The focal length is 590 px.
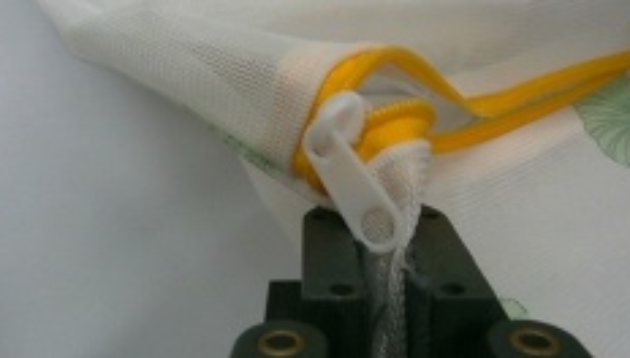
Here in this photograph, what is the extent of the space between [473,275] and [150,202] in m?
0.116

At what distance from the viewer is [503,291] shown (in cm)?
15.1

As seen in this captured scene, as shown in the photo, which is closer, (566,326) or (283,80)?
(283,80)

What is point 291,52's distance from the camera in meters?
0.099

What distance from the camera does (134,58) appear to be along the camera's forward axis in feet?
0.377

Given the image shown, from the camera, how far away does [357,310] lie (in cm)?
7.5

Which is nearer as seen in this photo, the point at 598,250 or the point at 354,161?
the point at 354,161

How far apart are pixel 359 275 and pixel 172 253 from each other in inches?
3.65

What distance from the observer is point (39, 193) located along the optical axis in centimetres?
17.1

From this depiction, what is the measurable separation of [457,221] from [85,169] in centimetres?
11.0

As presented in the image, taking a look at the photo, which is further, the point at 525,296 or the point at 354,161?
the point at 525,296

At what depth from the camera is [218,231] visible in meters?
0.167

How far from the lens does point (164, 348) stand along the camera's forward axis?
5.69 inches

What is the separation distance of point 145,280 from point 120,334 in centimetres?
1.6

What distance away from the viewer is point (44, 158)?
17.9 cm

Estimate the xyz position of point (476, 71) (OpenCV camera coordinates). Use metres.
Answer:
(0.046, -0.031, 0.170)

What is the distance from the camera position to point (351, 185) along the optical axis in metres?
0.094

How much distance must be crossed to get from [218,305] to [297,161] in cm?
6.7

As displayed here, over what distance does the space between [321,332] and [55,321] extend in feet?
0.324

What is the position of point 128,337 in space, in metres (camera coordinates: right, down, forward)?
(-0.046, 0.040, 0.146)

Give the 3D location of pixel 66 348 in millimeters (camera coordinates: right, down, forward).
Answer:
(-61, 42, 143)
